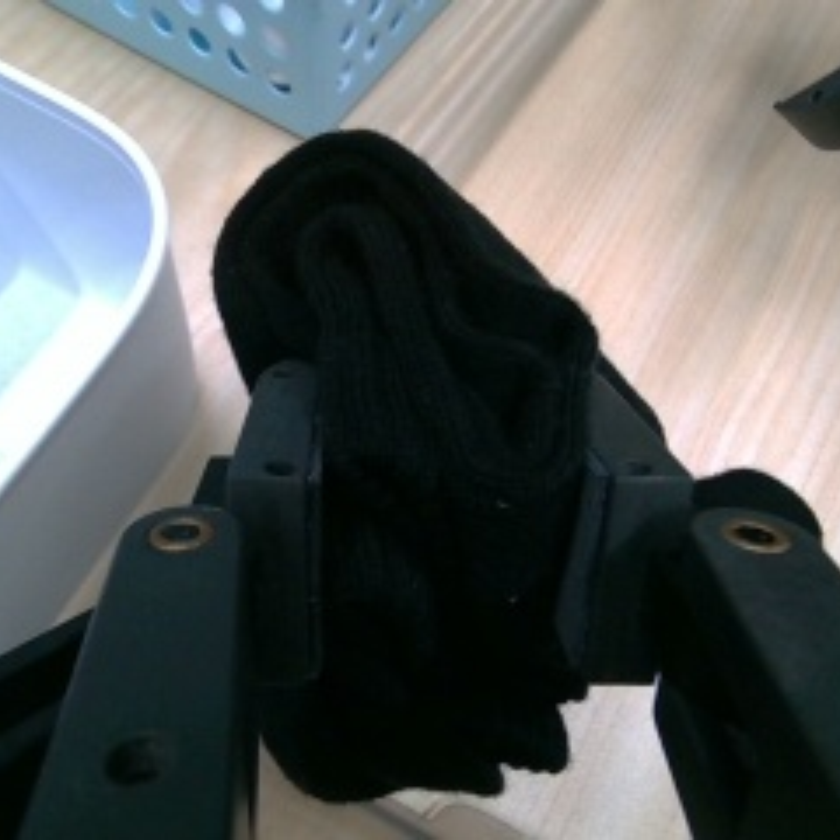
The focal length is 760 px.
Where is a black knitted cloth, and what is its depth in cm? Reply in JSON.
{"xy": [376, 288], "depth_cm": 8.8}
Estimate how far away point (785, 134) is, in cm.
26.5
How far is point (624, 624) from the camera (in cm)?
8.2
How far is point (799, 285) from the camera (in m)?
0.240
